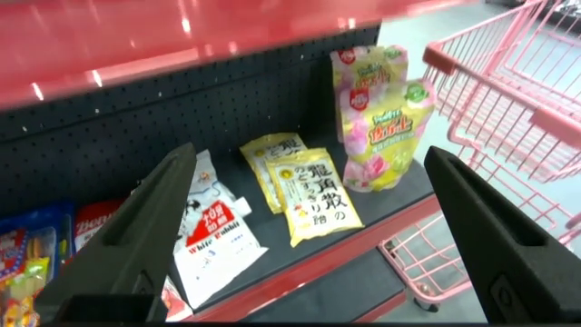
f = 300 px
Input: Which has more distance from the camera: the surface at (243, 15) or the surface at (377, 220)? Use a full sentence.
Output: Of the surface at (377, 220) and the surface at (243, 15), the one sitting further away is the surface at (377, 220).
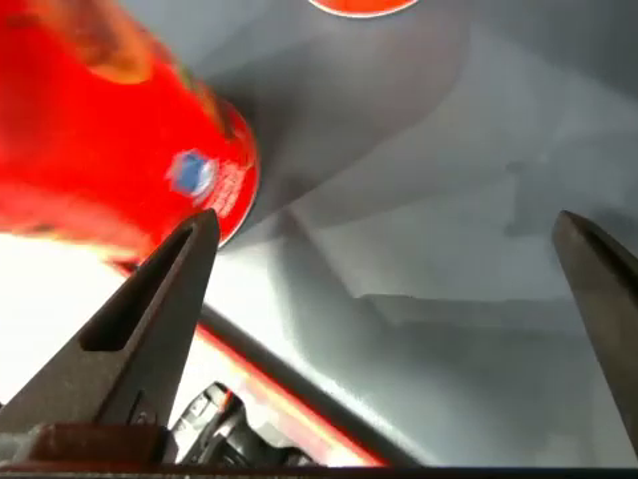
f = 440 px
Input: Which has more distance from the camera: the surface at (49, 459) or the surface at (536, 217)? Use a full sentence.
Output: Of the surface at (536, 217) and the surface at (49, 459), the one sitting further away is the surface at (536, 217).
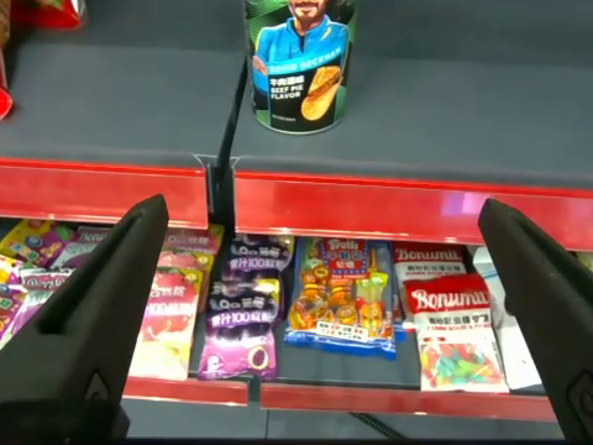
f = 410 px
Input: Which has more distance from the camera: the surface at (201, 349) or the surface at (410, 74)? Use a full sentence.
Output: Of the surface at (410, 74) and the surface at (201, 349), the one sitting further away is the surface at (201, 349).
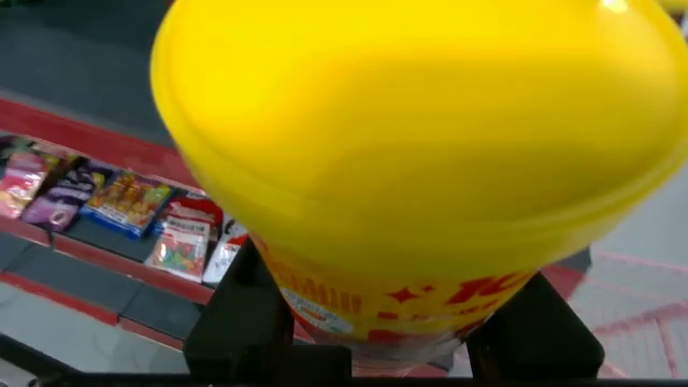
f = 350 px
Input: Which has more distance from the camera: the surface at (41, 310) or the surface at (112, 109)? Use a full sentence.
Output: Of the surface at (112, 109) and the surface at (41, 310), the one sitting further away is the surface at (41, 310).
